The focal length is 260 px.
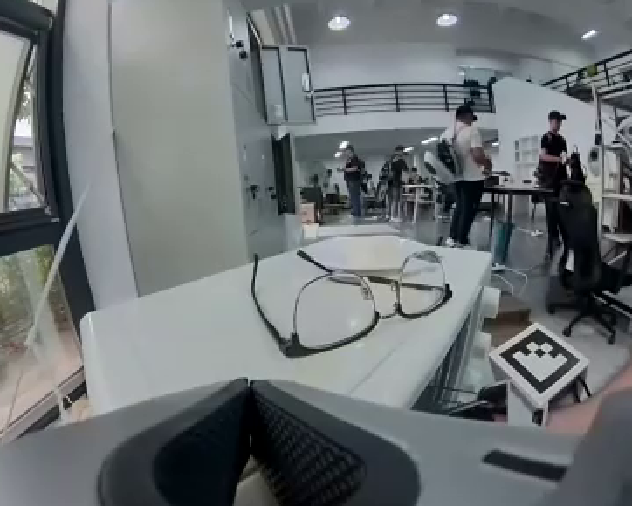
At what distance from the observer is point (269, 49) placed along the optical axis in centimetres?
108.7

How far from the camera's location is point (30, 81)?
19.37 inches

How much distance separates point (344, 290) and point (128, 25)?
1024 millimetres

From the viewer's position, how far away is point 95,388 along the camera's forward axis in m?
0.11

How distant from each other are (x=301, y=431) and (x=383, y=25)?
7.19 m

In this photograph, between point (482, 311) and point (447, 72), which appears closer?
point (482, 311)

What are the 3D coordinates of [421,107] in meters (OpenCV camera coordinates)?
(2.797, -3.591, 6.246)

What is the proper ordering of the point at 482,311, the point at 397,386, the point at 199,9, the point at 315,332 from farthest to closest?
the point at 199,9 > the point at 482,311 > the point at 315,332 > the point at 397,386

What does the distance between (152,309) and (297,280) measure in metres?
0.14

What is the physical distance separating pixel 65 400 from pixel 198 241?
0.85 metres

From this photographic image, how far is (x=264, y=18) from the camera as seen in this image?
14.214ft

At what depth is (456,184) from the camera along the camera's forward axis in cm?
301.3

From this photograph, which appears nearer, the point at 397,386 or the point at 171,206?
the point at 397,386

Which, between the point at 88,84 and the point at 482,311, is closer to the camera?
the point at 482,311

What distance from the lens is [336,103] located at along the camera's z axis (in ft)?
20.52

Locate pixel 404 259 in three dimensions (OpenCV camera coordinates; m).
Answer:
(0.095, 0.007, 0.289)

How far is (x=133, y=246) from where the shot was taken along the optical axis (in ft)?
2.36

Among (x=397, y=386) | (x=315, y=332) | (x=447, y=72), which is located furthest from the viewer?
(x=447, y=72)

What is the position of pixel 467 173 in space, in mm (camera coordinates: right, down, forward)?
(1701, -854, 2829)

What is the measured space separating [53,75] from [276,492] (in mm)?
1244

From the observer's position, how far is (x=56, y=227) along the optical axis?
0.63 meters

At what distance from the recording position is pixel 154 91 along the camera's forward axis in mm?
604

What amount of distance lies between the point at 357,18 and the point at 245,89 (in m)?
6.19
